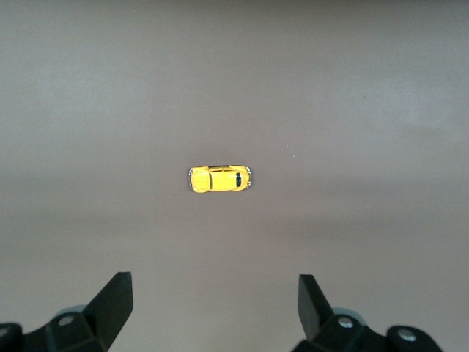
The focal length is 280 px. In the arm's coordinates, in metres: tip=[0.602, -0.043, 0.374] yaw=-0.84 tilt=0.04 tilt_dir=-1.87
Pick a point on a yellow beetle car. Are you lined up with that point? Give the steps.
Yellow beetle car: pixel (227, 177)
Where the gripper would land: (224, 182)
Gap right in the image ≈ 0.006 m
Gap up in the image ≈ 0.008 m
Image right, in the arm's axes = (cos(yaw), sin(yaw)) = (cos(-0.84), sin(-0.84)) = (0.667, -0.745)
Image up, in the arm's axes = (-sin(yaw), cos(yaw)) = (0.745, 0.667)
Move = gap right * image right + gap up * image up = 0.006 * (0.667, -0.745) + 0.008 * (0.745, 0.667) = (0.010, 0.001) m
New position = tip + move = (0.602, -0.043) + (0.010, 0.001) = (0.612, -0.042) m
Length of the move = sqrt(0.010^2 + 0.001^2) = 0.010 m
Lined up (within 0.02 m)? 0.010 < 0.02, so yes
